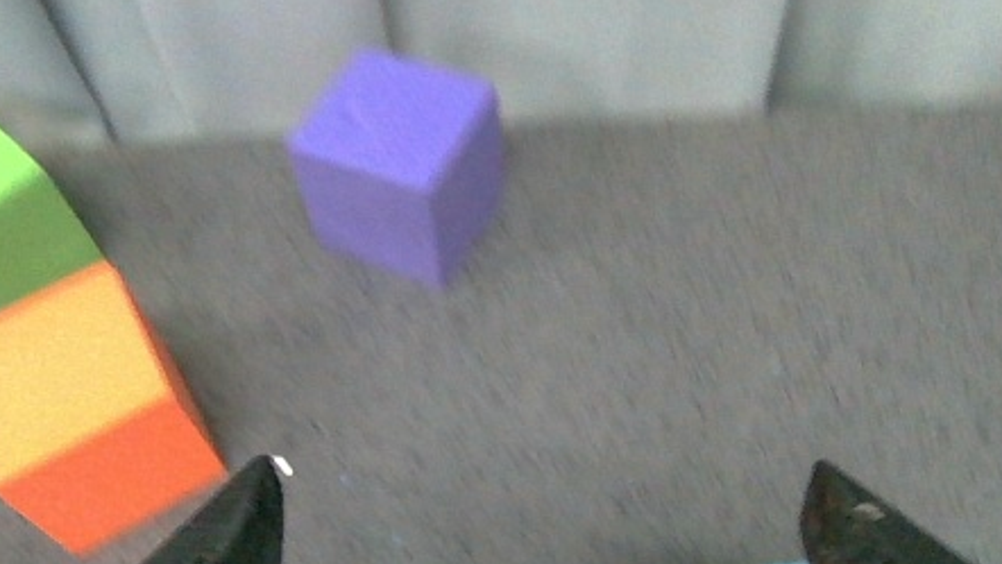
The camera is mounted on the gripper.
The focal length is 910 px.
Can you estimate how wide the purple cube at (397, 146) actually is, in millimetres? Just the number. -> 86
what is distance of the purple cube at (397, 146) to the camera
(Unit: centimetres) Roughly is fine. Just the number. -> 34
